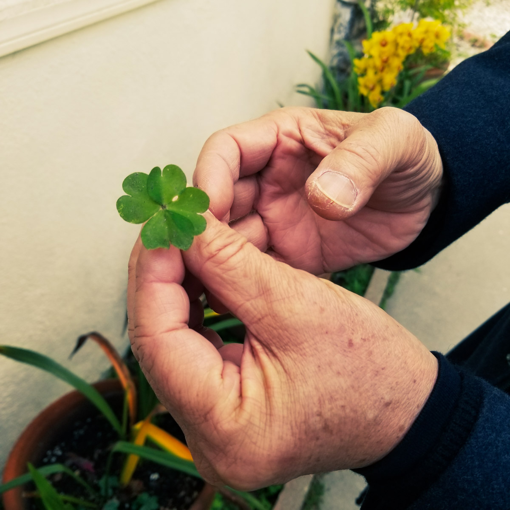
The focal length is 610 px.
In the real scene, the spot at pixel column 413, row 222 and the green clover leaflet at column 163, row 207 are separated by 0.161 metres, point to point.
Between the green clover leaflet and the spot at pixel column 7, row 216, the nearer to the camera turns out to be the green clover leaflet.
The spot at pixel column 5, row 430 is at a depth of 0.381 metres.
The camera's distance to the spot at pixel column 363, row 426 comes out to 0.256 metres.
From the viewpoint of this photo, the spot at pixel column 413, row 222 is 0.355 metres away.
